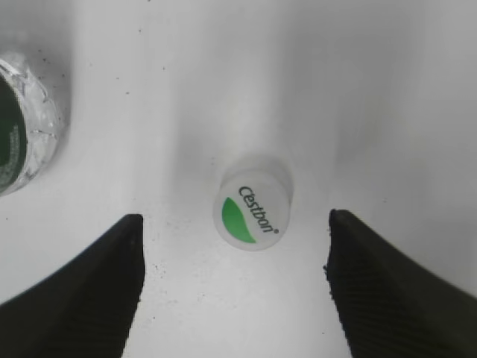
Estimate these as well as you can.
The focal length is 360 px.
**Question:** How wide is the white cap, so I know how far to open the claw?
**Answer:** roughly 3 centimeters

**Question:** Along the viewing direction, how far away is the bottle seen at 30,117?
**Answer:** roughly 14 centimeters

